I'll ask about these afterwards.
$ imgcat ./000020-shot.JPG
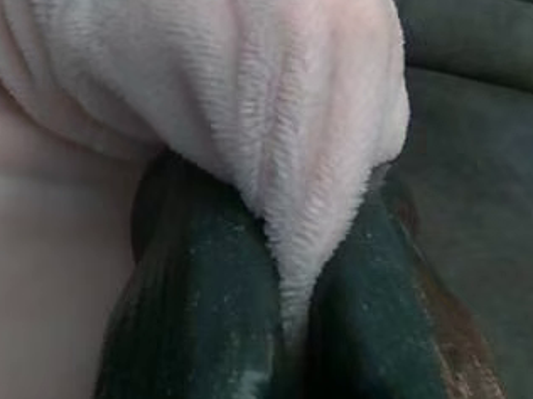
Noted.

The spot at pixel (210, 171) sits 6.9 centimetres from the camera.
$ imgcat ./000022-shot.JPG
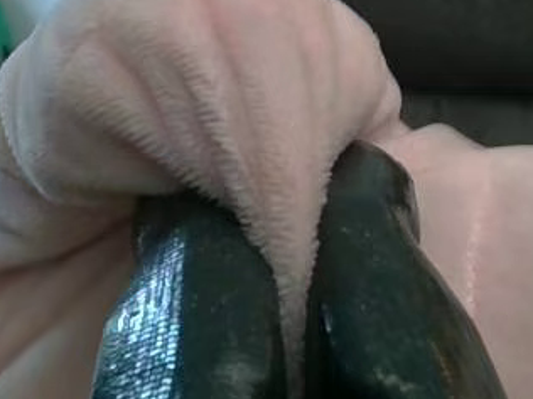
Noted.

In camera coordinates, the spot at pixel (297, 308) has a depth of 6.5 centimetres.
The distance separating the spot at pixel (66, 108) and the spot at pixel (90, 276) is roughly 4.2 centimetres.
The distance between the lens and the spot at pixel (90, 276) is 11.1 centimetres.
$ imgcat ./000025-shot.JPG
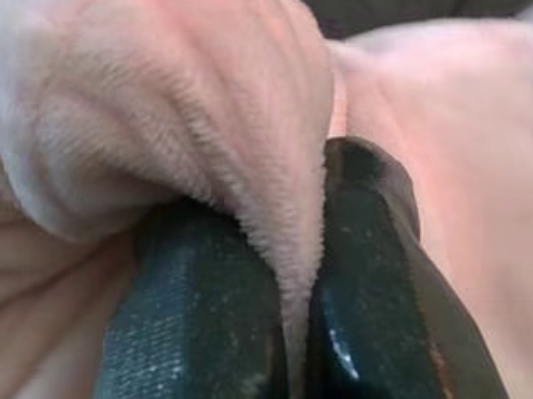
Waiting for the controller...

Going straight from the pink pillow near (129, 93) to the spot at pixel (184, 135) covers 0.7 centimetres.
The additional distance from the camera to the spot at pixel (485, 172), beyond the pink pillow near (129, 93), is 5.5 centimetres.
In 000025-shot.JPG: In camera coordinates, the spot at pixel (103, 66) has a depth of 6.5 centimetres.
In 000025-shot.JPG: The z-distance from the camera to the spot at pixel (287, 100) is 6.9 centimetres.
